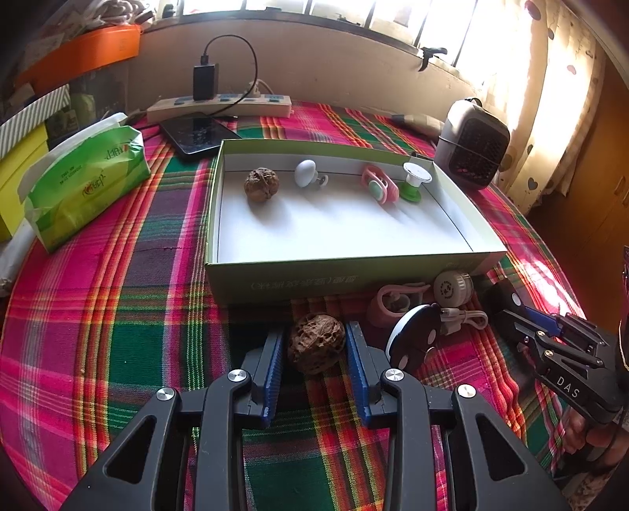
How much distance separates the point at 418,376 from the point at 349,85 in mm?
585

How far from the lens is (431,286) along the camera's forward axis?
16.8cm

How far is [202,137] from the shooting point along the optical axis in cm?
23.6

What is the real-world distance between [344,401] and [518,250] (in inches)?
12.42

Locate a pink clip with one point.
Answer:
(379, 184)

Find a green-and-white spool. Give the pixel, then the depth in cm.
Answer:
(413,183), 22.6 cm

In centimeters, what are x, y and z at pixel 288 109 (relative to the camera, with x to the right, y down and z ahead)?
(-4.2, -25.6, 33.1)

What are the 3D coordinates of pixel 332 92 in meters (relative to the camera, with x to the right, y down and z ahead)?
(0.043, -0.405, 0.455)

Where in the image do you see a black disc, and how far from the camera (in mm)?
[415,338], 116 mm

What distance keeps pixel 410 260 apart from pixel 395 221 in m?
0.085

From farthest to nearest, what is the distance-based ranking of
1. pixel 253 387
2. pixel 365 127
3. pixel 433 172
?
pixel 365 127 → pixel 433 172 → pixel 253 387

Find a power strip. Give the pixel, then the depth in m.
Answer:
(220, 104), 0.300 m

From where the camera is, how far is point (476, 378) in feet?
0.417

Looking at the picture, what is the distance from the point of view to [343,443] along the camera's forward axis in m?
0.096

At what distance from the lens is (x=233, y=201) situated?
0.182 m

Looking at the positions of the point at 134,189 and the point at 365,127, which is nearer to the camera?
the point at 134,189

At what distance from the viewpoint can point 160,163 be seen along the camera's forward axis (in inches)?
8.15

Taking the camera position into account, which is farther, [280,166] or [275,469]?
[280,166]

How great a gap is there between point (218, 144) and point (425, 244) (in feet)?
0.777

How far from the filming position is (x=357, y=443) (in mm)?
96

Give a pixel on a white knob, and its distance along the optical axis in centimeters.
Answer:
(307, 173), 19.6 centimeters

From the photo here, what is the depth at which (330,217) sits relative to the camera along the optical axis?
0.193 metres

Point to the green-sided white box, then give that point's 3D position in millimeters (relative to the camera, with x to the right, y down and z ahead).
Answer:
(346, 275), at (18, 5, 132)
